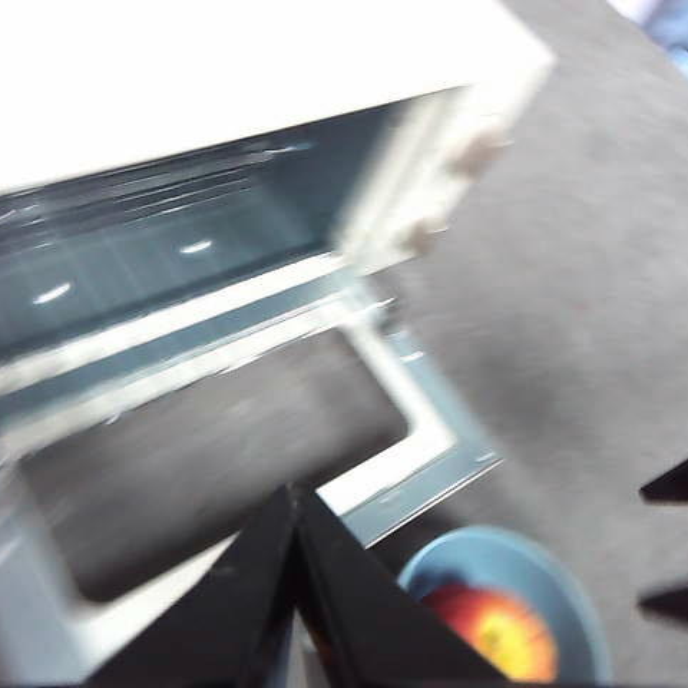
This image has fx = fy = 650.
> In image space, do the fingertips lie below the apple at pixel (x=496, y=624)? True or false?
False
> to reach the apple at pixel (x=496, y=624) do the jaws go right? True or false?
True
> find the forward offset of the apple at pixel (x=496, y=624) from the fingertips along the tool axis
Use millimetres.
149mm
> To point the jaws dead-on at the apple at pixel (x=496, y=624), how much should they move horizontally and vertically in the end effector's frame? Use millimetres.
98mm to the right, 171mm down
